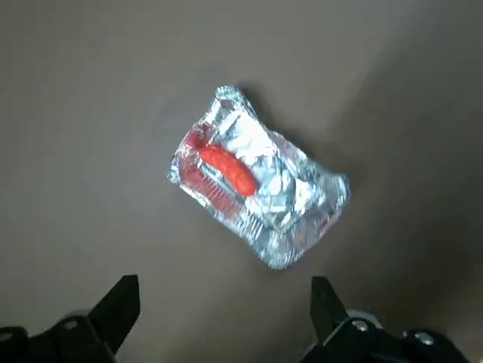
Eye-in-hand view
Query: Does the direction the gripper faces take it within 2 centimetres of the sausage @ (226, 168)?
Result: no
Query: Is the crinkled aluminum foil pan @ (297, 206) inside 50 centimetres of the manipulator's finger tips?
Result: yes
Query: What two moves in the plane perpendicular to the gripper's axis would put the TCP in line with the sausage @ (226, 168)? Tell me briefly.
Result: Go 2.1 centimetres left and 4.1 centimetres up.
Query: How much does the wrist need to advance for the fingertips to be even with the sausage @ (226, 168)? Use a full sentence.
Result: Projected onto the approach axis, the distance from the fingertips to the sausage @ (226, 168) comes to 27.7 centimetres.
